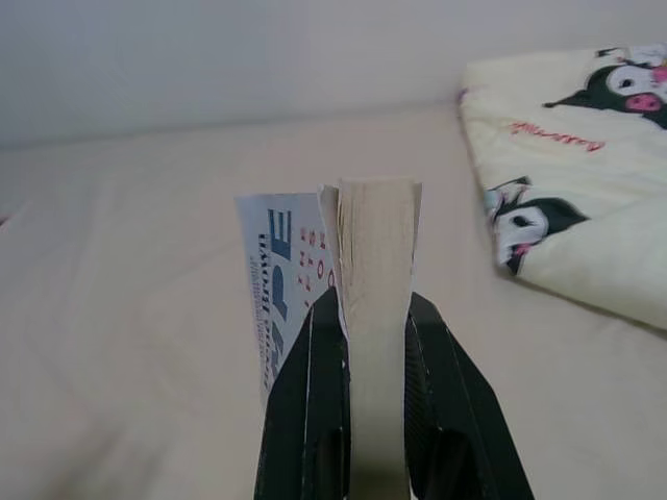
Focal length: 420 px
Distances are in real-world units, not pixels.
Point (475, 299) and point (371, 379) are 44.7 centimetres apart.
Taking point (551, 254) as the reference, point (552, 105) is farther away by 24.5 centimetres.
Of point (475, 299) and point (347, 244), the lower depth value goes to point (347, 244).
From the lens, point (458, 354) is about 7.4 centimetres away.
